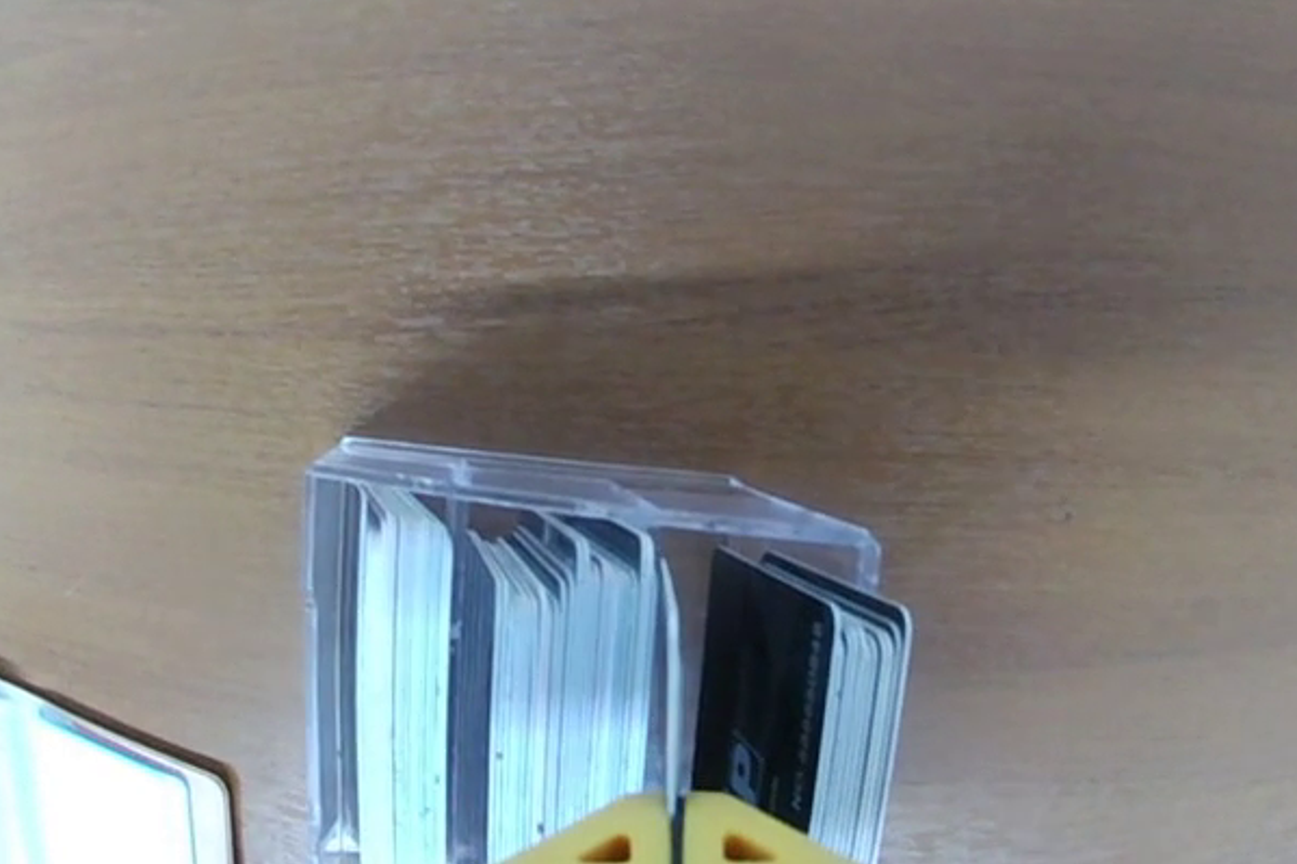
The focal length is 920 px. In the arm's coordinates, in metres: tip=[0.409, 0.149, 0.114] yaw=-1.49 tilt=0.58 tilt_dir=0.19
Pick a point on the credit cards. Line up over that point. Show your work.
Credit cards: at (548, 685)
Going straight down, the gripper lands at: (752, 623)
Offset right in the image: about -0.029 m
Offset up in the image: about 0.002 m
Image right, in the arm's axes = (cos(yaw), sin(yaw)) = (cos(-1.49), sin(-1.49)) = (0.081, -0.997)
Image up, in the arm's axes = (-sin(yaw), cos(yaw)) = (0.997, 0.081)
Move = offset right * image right + offset up * image up = -0.029 * (0.081, -0.997) + 0.002 * (0.997, 0.081) = (0.000, 0.029) m
New position = tip + move = (0.409, 0.149) + (0.000, 0.029) = (0.409, 0.178) m
Length of the move = sqrt(0.000^2 + 0.029^2) = 0.029 m
Lined up to begin with (within 0.02 m)? 0.029 >= 0.02, so no
